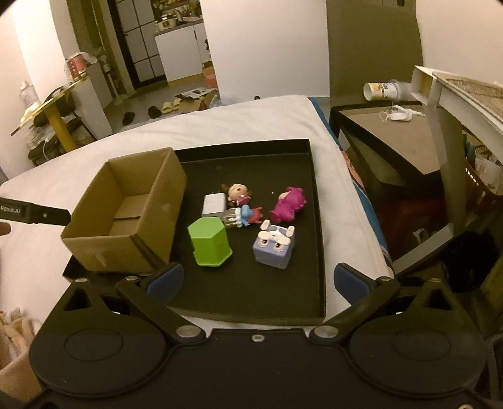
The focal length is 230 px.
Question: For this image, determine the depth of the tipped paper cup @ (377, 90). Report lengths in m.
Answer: 0.606 m from the camera.

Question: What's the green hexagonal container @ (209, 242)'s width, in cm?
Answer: Close to 4.7 cm.

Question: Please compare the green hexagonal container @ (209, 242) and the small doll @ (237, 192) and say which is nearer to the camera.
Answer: It's the green hexagonal container.

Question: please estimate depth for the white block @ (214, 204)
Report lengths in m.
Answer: 0.374 m.

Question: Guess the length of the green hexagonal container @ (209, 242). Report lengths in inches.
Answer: Around 2.8 in long.

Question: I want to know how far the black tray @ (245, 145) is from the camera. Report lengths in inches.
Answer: Estimated at 18.7 in.

